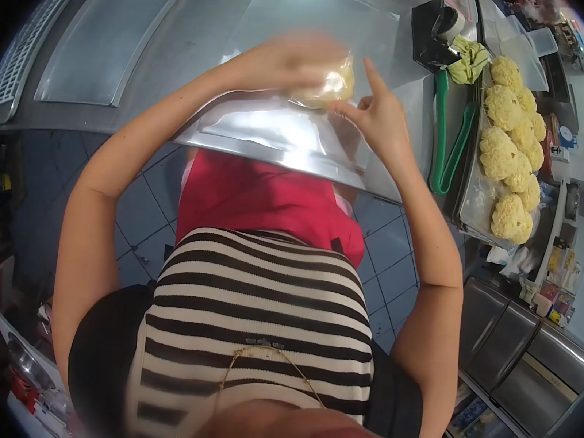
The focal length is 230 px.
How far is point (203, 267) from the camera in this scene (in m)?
0.205

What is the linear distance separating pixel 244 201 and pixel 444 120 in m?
0.401

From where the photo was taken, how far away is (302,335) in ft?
0.582

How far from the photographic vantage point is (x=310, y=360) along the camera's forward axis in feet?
0.525

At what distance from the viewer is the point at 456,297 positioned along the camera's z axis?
23.0 centimetres

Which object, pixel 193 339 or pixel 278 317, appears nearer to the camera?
pixel 193 339

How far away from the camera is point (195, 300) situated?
0.177m

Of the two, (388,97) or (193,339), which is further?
(388,97)

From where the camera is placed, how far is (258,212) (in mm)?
382

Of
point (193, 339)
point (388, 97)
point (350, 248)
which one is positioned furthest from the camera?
point (350, 248)

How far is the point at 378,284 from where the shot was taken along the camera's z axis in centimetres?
137.2

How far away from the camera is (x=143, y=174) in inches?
37.81

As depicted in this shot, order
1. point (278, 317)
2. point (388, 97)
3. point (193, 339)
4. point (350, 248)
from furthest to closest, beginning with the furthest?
point (350, 248), point (388, 97), point (278, 317), point (193, 339)

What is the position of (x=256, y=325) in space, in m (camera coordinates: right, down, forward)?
(-0.031, 0.091, 0.175)

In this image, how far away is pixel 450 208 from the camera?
0.378m

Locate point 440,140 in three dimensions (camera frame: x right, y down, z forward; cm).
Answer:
(26.2, -14.4, 31.9)

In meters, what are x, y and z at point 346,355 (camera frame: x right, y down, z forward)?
(0.048, 0.123, 0.171)

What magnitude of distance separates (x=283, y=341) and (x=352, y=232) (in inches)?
12.55

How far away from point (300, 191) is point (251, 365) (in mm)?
347

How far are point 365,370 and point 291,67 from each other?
313 millimetres

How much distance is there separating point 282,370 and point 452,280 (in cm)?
24.7

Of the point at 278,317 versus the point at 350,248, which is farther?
the point at 350,248

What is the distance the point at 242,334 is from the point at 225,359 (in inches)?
1.11
